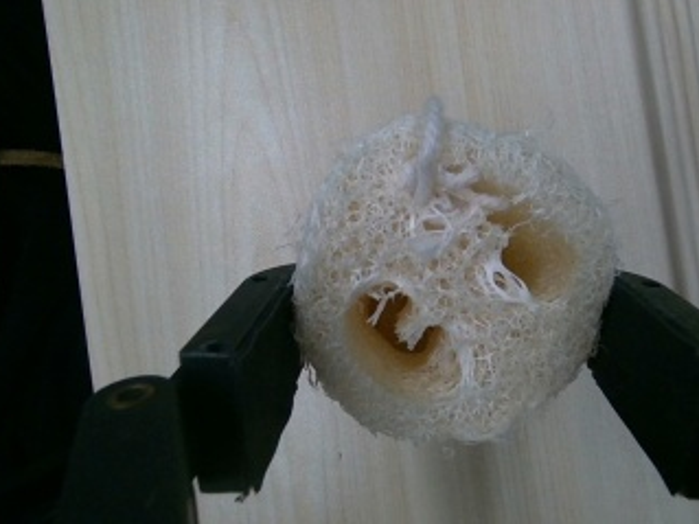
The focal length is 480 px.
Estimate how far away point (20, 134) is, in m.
0.278
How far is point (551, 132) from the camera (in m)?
0.164
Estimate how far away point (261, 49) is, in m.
0.171
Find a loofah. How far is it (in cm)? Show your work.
Position in the image: (456, 262)
Endpoints: (390, 432), (508, 137)
Apparent size = sqrt((508 - 390)^2 + (432 - 137)^2) = 318 px
Physical size: about 5.5 cm
Depth = focal length * physical size / apparent size = 480 * 5.5 / 318 = 8.3 cm
